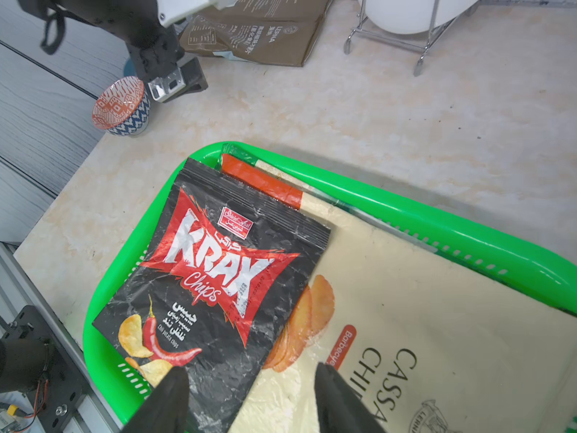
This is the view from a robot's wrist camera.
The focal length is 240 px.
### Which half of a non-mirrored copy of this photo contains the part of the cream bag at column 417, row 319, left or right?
Right

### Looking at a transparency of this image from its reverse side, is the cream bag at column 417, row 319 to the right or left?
Left

